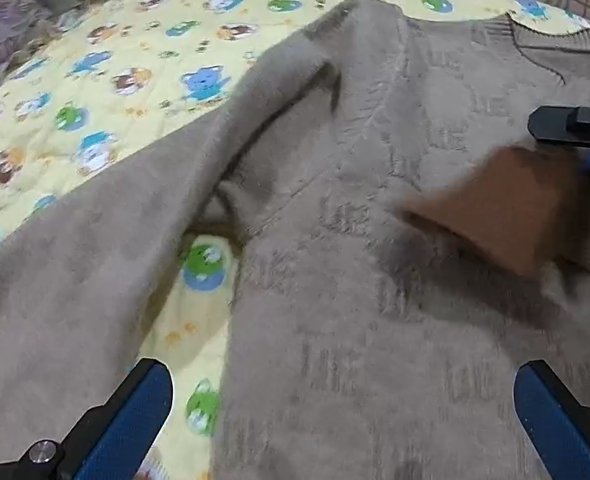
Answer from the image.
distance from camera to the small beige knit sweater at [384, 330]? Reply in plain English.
I'd estimate 7.5 inches.
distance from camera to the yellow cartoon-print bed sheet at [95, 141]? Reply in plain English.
I'd estimate 10.6 inches.
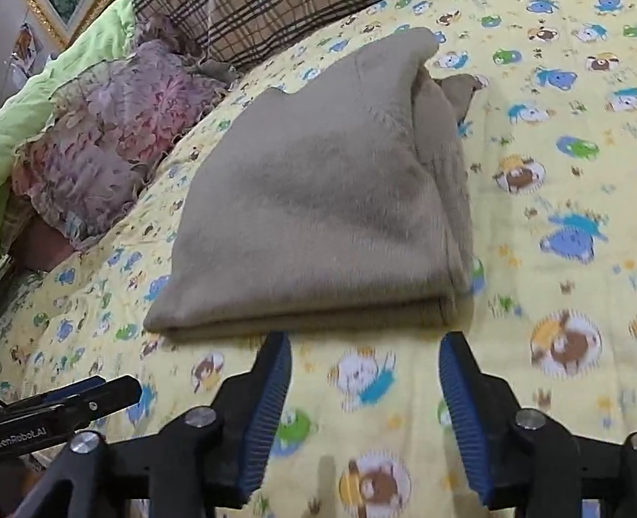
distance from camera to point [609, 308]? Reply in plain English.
I'd estimate 5.2 inches.
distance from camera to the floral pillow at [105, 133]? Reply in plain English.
I'd estimate 22.9 inches.
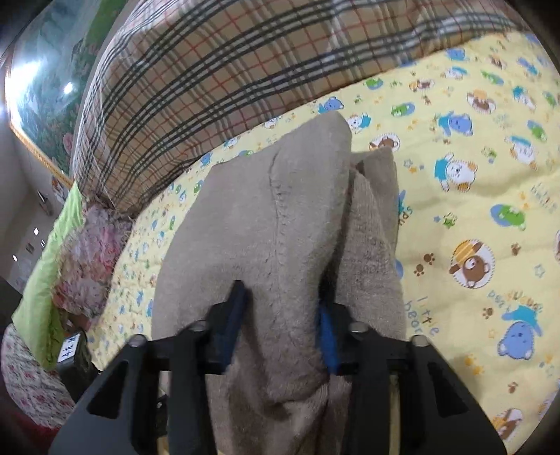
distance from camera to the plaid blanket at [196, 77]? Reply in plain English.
I'd estimate 9.7 inches.
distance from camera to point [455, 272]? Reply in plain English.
I'd estimate 3.7 inches.
